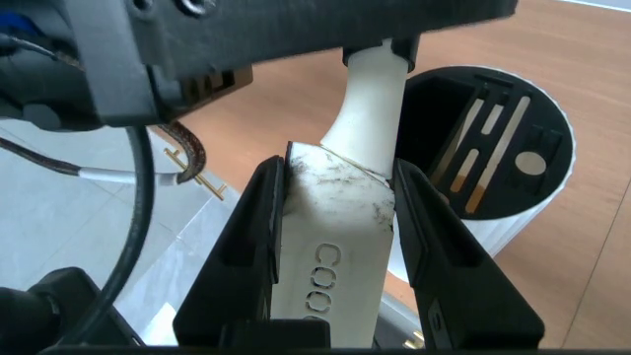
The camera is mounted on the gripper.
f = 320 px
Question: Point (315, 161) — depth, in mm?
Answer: 125 millimetres

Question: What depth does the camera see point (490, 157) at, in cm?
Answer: 23.3 centimetres

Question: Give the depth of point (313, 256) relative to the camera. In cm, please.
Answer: 12.6 centimetres

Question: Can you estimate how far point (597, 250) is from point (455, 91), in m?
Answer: 0.273 metres

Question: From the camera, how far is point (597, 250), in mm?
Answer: 359 millimetres

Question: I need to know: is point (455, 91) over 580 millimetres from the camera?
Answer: No

